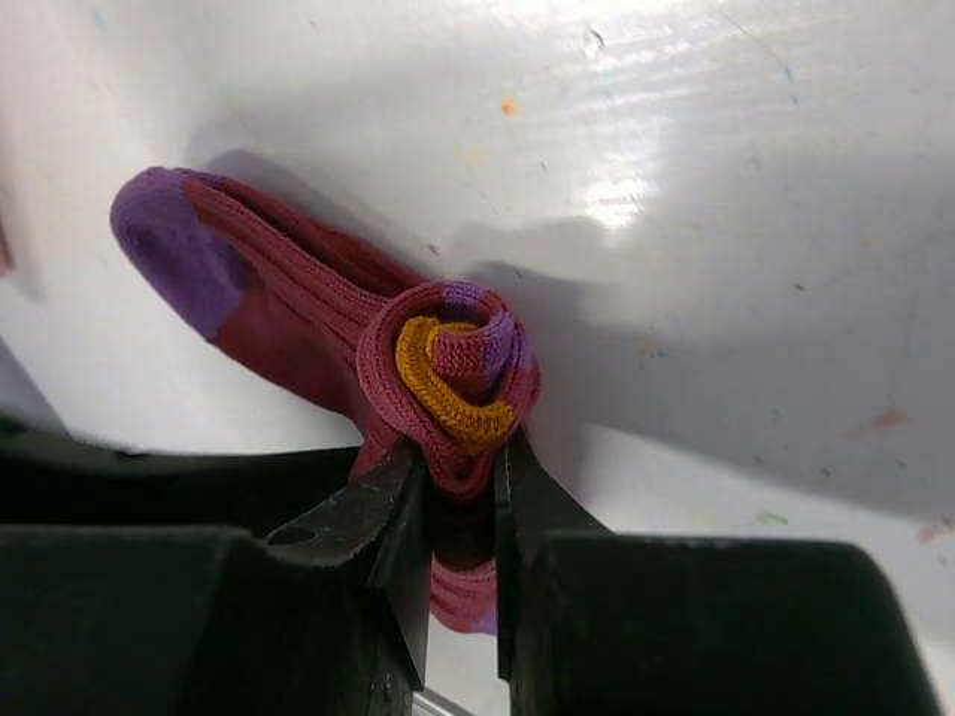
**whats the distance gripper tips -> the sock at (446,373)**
3.1 cm

